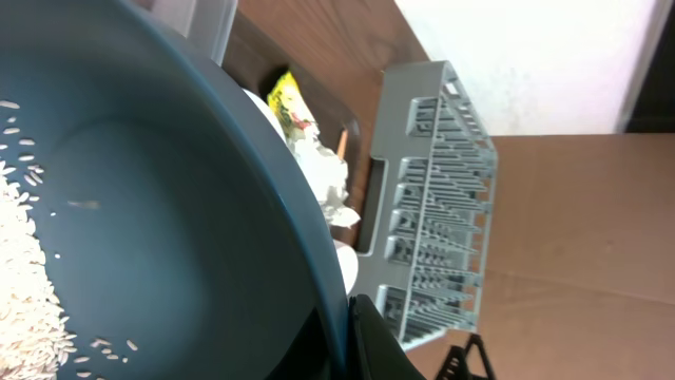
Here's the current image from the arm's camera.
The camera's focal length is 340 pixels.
(1) Give the 3D distance separating the surface at (564, 29) and the surface at (336, 92). Measure in cm. Roughly is fine. Don't use digits.
Solution: forty-six centimetres
(2) Verify: the surface at (431, 130) has smaller depth from the camera than the surface at (540, 267). Yes or no?
Solution: yes
(3) Range to the surface at (442, 135) in cm? Roughly is fine. Don't use digits.
Solution: sixty-seven centimetres
(4) How far does the surface at (540, 267) sit from the surface at (644, 130) in cm? Roughly is fine. Don't use digits.
Solution: forty-five centimetres
(5) Please tell me the depth of the surface at (336, 92) as seen from the camera. Measure in cm. Roughly is fine. Don't use digits.
Solution: forty-seven centimetres
